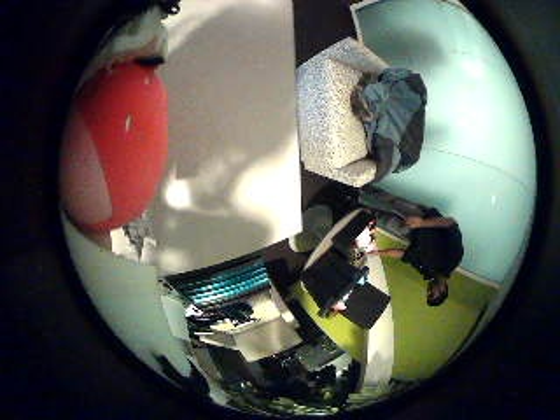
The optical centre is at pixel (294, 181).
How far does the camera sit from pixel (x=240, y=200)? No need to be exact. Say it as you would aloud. one hundred eighty-one millimetres
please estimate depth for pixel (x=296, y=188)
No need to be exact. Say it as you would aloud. two hundred thirty millimetres
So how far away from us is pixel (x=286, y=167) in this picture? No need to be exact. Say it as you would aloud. two hundred eight millimetres
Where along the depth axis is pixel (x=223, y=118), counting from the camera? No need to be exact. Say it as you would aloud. one hundred forty-one millimetres
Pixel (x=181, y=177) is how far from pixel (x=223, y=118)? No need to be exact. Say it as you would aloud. ninety-one millimetres
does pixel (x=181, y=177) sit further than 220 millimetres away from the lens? no
